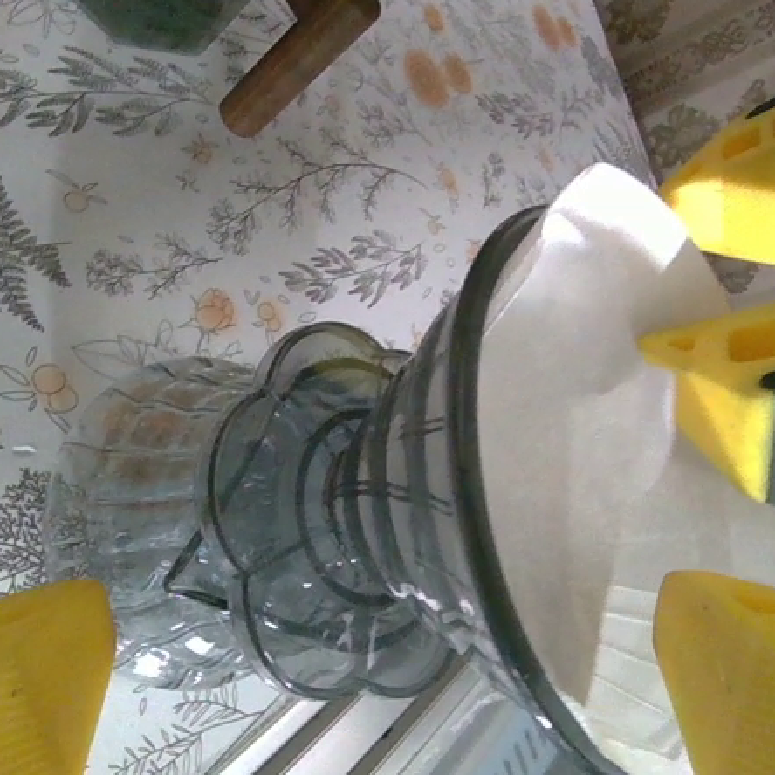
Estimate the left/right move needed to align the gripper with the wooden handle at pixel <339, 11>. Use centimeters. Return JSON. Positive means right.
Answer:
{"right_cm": -1.3}
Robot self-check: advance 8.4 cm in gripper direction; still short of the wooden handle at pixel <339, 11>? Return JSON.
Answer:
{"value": true}
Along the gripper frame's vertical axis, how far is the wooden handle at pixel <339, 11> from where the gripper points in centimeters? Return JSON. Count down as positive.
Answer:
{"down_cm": -7.7}
